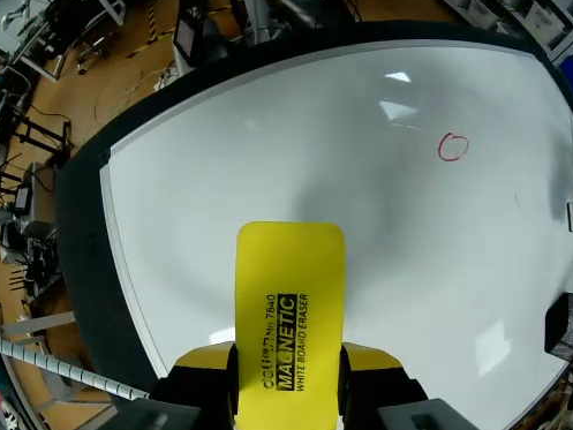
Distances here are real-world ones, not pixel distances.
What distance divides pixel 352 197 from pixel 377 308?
9.9cm

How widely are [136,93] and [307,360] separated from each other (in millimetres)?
1715

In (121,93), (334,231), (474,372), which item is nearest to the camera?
(334,231)

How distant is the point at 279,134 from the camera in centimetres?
22.2

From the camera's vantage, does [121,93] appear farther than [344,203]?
Yes

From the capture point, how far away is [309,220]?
0.206m

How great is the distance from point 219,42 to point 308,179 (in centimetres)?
94.0

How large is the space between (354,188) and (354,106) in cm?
8.8

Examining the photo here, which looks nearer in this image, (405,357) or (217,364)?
(217,364)

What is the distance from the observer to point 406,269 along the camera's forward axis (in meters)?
0.192

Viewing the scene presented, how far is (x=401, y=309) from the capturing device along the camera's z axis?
0.611ft

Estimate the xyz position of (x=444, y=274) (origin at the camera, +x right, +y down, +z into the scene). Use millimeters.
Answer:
(148, 52, 187)

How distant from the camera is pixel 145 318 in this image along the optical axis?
20.4 cm

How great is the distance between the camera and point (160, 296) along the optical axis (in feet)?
0.676

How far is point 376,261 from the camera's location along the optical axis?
0.642 feet

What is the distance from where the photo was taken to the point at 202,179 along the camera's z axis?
0.221 metres

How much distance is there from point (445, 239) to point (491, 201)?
8.3 cm

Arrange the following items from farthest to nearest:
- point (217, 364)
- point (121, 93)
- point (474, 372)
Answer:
point (121, 93), point (474, 372), point (217, 364)

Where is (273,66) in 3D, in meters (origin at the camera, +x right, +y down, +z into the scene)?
(-0.014, -0.170, 0.239)

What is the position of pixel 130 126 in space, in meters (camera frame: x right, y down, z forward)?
(-0.196, -0.118, 0.249)

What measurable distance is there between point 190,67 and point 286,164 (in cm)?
89.8

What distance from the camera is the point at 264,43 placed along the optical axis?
0.253 metres

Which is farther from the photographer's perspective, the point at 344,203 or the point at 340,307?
the point at 344,203
